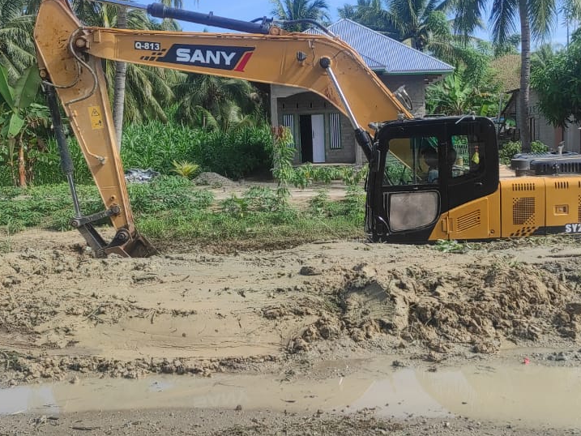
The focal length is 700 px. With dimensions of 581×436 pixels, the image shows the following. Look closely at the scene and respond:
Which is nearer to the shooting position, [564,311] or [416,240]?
[564,311]

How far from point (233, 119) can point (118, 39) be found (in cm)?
3435

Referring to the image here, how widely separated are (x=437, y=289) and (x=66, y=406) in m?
3.17

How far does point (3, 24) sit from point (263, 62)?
82.7 feet

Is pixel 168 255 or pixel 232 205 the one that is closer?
pixel 168 255

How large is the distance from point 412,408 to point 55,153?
1952cm

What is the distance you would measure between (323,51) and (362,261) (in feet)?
8.36

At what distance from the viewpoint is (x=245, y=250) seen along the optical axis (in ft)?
35.9

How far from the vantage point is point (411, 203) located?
8078mm

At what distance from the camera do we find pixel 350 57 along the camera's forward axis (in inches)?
324

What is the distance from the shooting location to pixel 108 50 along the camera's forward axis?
846 cm

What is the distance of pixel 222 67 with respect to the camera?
8.25 meters

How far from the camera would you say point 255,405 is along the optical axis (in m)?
4.75

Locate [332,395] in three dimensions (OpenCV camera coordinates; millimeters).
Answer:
(295, 1227, 4858)

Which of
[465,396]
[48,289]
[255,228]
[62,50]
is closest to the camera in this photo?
[465,396]

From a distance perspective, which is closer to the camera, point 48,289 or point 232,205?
point 48,289

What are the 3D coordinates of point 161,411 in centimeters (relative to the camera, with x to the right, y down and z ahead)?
(-84, 127, 471)

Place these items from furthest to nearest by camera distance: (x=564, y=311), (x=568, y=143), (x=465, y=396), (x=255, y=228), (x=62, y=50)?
1. (x=568, y=143)
2. (x=255, y=228)
3. (x=62, y=50)
4. (x=564, y=311)
5. (x=465, y=396)

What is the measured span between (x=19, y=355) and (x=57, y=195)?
1146 centimetres

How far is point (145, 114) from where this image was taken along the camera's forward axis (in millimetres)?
36713

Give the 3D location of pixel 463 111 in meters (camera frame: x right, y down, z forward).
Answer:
(6.42, -3.94, 25.44)

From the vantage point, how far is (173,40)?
824 cm

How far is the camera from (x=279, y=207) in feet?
44.5
